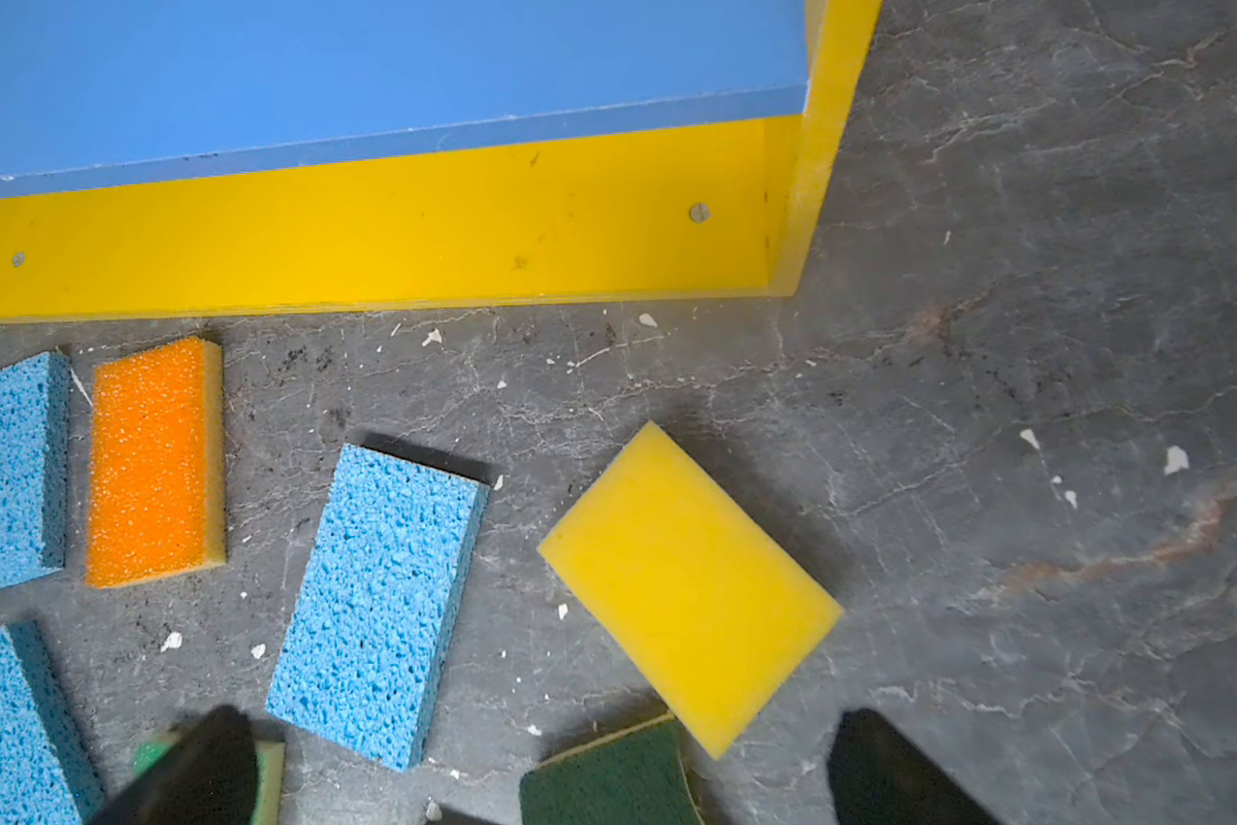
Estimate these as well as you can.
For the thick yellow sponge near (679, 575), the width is 6.8 cm.
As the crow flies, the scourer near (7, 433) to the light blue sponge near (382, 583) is 26.0 cm.
